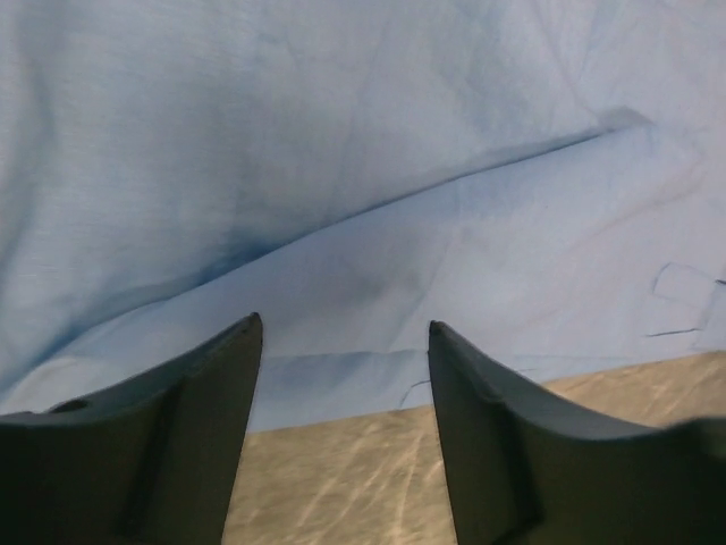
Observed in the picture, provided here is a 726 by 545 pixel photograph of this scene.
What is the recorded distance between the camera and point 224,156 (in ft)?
0.61

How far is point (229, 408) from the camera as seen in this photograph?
0.11 m

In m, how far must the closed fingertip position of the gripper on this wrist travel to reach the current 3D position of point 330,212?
0.08

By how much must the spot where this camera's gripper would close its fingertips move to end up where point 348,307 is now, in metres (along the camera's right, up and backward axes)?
(-0.001, 0.001, -0.090)

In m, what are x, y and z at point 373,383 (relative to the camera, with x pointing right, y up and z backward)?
(0.007, -0.065, -0.268)

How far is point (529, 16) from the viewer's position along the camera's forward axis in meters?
0.23

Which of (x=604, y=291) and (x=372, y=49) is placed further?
(x=604, y=291)

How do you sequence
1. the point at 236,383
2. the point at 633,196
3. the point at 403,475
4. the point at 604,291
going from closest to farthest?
the point at 236,383 < the point at 633,196 < the point at 403,475 < the point at 604,291

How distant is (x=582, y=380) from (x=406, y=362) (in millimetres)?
192

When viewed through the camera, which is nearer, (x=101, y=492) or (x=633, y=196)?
(x=101, y=492)

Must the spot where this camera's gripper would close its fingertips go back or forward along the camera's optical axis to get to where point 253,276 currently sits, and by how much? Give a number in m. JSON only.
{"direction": "forward", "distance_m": 0.051}

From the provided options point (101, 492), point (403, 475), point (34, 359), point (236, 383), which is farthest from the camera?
point (403, 475)

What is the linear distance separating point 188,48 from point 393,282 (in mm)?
146

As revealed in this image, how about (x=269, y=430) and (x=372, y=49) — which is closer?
(x=372, y=49)

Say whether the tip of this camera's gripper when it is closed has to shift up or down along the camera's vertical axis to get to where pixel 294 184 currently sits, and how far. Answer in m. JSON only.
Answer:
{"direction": "up", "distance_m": 0.059}

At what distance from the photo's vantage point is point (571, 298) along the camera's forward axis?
324mm

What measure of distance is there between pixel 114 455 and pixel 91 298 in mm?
146

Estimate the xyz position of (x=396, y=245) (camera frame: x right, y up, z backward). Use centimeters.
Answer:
(1.9, 1.6, -23.7)

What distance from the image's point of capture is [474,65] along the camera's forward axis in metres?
0.22

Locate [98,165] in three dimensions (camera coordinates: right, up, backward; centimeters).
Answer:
(-10.1, 4.2, -16.8)

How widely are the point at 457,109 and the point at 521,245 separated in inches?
3.44

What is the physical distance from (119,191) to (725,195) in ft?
1.46

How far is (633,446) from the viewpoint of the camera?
0.04m

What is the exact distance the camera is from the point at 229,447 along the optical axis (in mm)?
114

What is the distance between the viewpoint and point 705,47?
29.2 centimetres

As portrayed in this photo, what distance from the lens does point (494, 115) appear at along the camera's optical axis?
23.7cm

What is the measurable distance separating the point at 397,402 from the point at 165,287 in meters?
0.16
